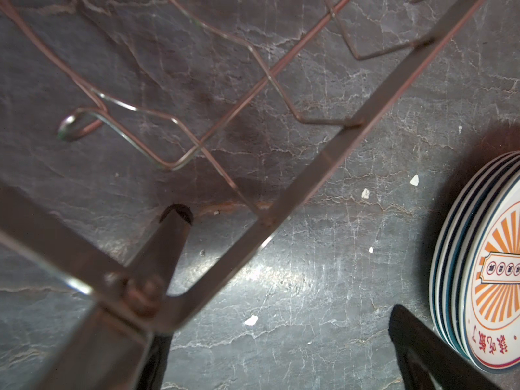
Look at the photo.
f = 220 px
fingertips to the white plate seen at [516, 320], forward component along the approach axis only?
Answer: 71 mm
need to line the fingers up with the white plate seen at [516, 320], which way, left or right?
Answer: Right
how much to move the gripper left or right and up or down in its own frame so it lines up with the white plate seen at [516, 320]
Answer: Right by 224 mm, then down by 105 mm
